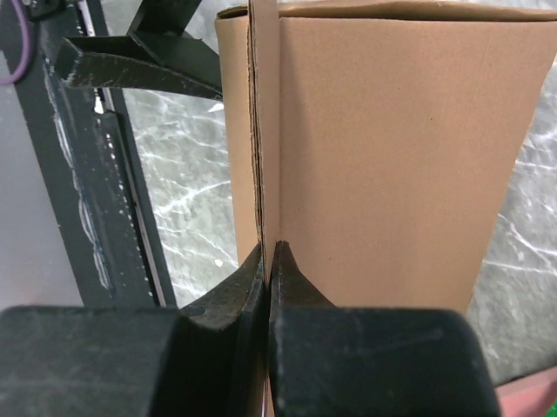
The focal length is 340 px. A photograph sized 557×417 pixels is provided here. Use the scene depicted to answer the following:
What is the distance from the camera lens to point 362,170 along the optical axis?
16.2cm

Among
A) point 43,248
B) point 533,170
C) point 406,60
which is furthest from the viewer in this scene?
point 43,248

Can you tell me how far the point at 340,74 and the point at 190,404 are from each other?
0.131 m

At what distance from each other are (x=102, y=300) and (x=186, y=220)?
0.588 ft

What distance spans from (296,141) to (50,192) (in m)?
0.432

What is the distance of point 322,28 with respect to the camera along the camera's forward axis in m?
0.129

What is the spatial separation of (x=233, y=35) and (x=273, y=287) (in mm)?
115

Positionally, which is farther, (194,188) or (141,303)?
(141,303)

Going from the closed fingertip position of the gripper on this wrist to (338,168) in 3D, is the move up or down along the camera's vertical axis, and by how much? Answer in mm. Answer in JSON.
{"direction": "up", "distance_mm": 36}

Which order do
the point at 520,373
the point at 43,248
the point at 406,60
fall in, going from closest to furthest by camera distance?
1. the point at 406,60
2. the point at 520,373
3. the point at 43,248

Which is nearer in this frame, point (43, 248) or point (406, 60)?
point (406, 60)

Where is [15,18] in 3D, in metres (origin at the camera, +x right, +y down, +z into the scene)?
(-0.320, -0.223, 0.403)

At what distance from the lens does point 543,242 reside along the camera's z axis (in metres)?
0.314

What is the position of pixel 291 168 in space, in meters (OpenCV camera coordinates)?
(0.003, -0.017, 0.156)

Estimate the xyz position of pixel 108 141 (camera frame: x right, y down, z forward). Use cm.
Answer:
(-21.5, -8.0, 41.4)

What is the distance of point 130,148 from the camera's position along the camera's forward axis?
412mm

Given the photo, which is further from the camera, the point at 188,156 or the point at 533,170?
the point at 188,156

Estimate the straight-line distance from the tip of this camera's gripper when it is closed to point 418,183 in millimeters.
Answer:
82

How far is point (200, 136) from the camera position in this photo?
382mm

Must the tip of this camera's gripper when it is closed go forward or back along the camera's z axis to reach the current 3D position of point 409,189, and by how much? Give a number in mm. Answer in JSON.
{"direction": "forward", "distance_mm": 23}

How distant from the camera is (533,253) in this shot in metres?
0.318

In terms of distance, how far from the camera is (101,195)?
1.410 ft

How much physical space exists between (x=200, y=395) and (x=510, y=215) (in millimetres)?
352

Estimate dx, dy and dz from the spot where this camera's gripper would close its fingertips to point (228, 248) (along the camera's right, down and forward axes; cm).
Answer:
(-6.1, 3.0, 25.1)

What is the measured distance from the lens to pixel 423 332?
1.27 inches

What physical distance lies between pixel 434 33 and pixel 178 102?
0.307 meters

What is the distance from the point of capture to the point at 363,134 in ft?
0.505
